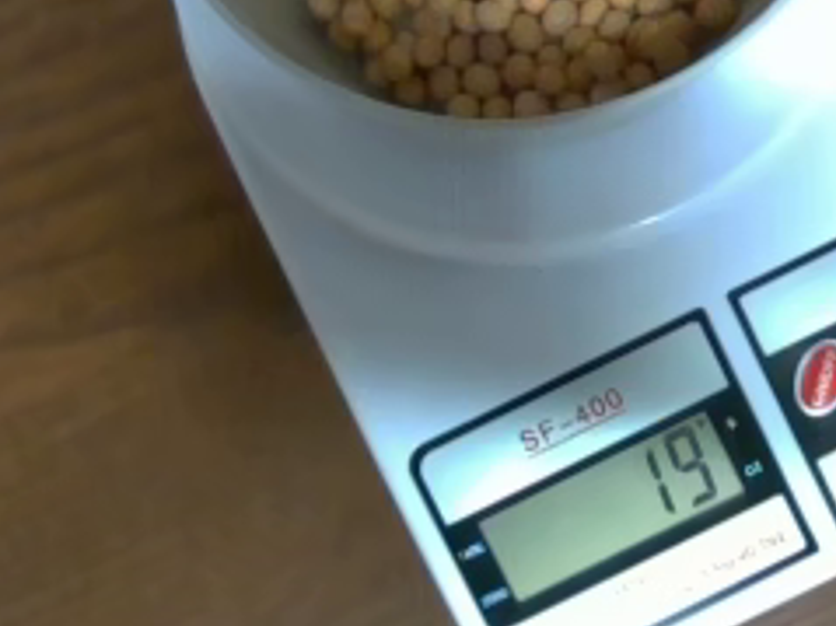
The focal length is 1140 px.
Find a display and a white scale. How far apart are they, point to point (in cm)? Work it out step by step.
Display: pixel (666, 480), depth ≈ 23.3 cm
White scale: pixel (690, 396), depth ≈ 23.2 cm
Gap in the image plane ≈ 1.8 cm
Depth gap = 23.3 − 23.2 = 0.1 cm
Distance = √(gap in the image plane² + depth gap²) = √(1.8² + 0.1²) = 1.8 cm
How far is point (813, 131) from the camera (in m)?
0.233
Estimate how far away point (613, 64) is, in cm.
21.0
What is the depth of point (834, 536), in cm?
23.3
